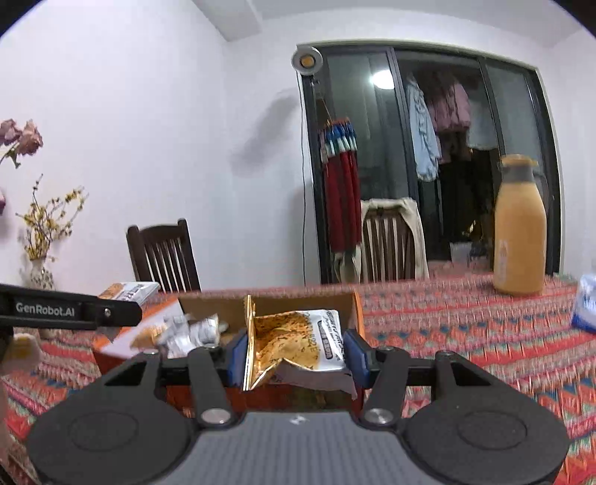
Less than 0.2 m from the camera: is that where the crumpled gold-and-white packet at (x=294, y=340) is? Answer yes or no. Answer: Yes.
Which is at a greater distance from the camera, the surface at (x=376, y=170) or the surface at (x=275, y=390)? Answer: The surface at (x=376, y=170).
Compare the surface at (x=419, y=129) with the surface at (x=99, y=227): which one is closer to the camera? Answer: The surface at (x=99, y=227).
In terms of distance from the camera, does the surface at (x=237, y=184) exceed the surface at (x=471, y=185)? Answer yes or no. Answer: No.
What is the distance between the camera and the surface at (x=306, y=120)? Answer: 1.77 m.
